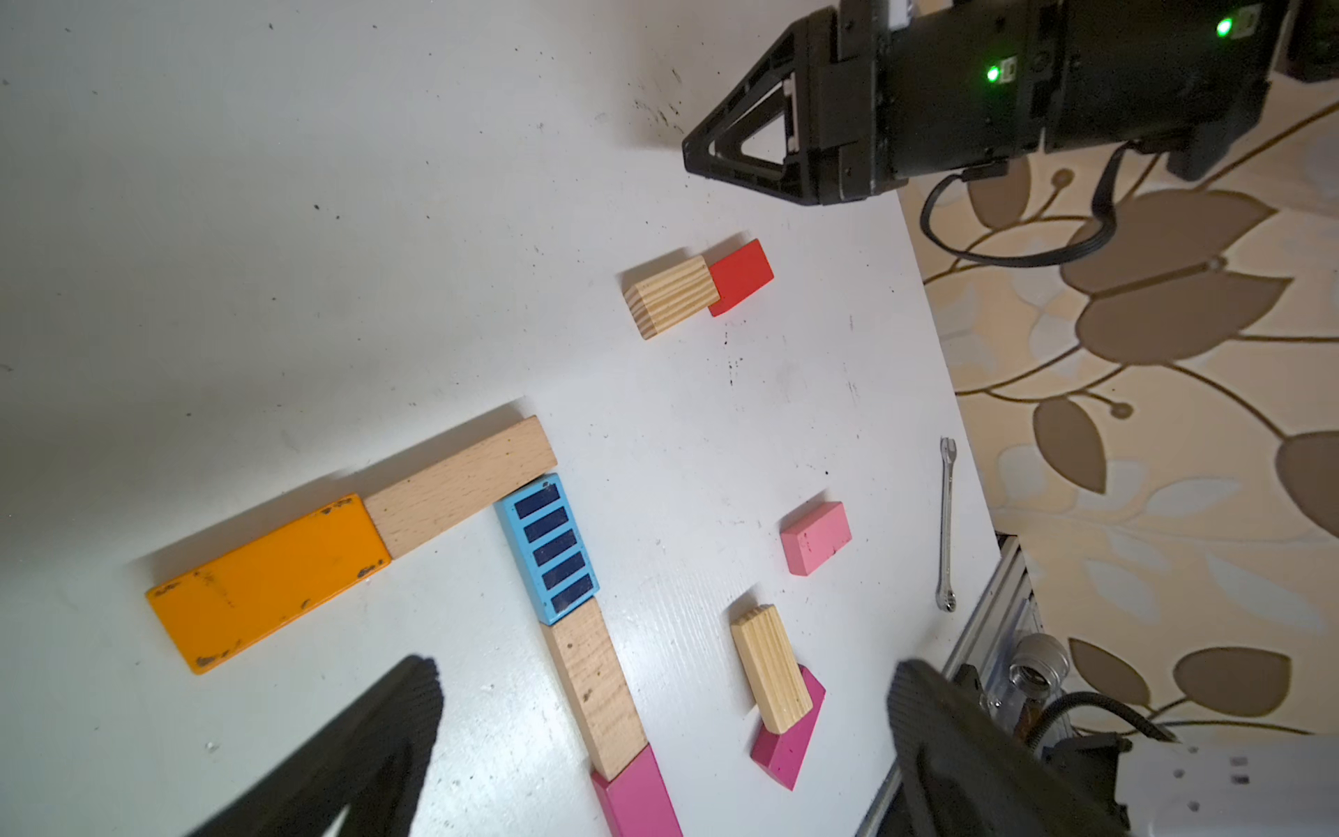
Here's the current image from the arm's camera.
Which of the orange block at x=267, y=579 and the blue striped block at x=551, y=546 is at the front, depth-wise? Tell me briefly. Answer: The orange block sits closer.
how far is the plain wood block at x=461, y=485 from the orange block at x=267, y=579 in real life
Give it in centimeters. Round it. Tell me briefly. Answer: About 6 cm.
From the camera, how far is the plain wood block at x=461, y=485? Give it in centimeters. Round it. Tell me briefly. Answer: 19 cm, roughly.
